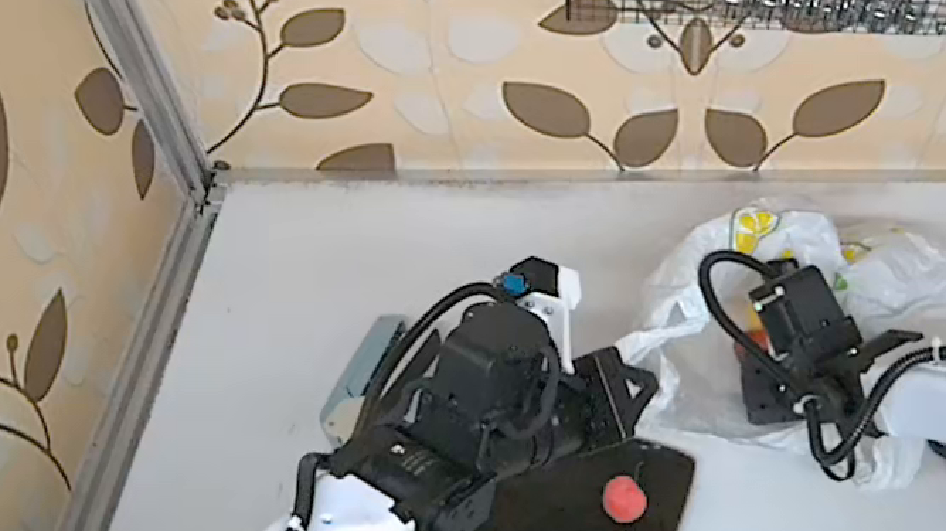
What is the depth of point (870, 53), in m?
1.14
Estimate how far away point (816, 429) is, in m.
0.76
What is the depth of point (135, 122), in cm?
116.1
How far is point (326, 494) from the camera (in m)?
0.58
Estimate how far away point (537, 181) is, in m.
1.23
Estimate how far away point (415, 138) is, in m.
1.23
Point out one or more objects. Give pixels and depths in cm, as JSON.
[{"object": "small red fake fruit", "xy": [623, 497], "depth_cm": 92.8}]
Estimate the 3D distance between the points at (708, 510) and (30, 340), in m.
0.64
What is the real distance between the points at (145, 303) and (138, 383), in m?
0.11
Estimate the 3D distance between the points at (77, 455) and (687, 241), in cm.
66.0
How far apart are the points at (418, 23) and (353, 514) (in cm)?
67.3
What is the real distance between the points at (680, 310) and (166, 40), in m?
0.67
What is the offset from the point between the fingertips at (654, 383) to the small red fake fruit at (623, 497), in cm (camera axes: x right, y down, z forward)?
-2.5, 11.3, 10.9
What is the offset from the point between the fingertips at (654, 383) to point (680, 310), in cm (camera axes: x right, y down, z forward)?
2.2, -5.6, 3.4
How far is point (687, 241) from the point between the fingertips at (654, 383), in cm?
14.0
